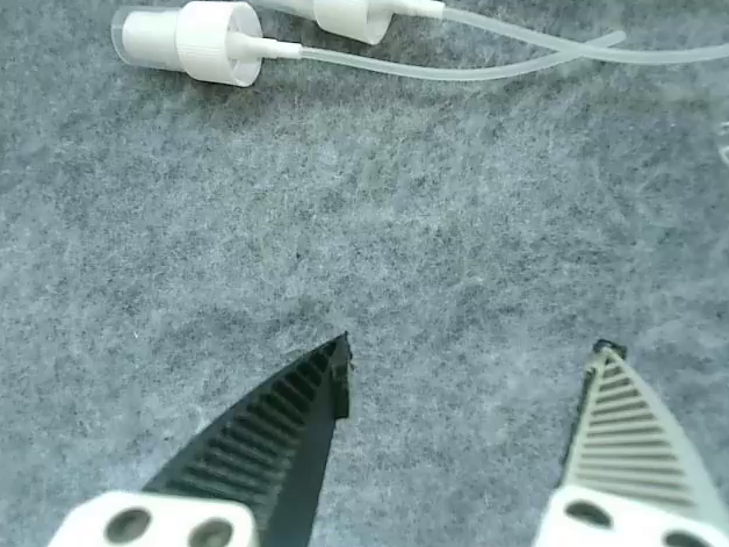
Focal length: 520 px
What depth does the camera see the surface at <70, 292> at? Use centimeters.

The surface at <70, 292> sits about 18.0 cm away.

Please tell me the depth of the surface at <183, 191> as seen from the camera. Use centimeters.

Around 17.0 cm.

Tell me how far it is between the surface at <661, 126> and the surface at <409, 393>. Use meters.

Approximately 0.100 m.

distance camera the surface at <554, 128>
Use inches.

I'd say 5.7 in.

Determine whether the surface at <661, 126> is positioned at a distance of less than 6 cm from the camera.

no

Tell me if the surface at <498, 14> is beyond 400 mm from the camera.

no

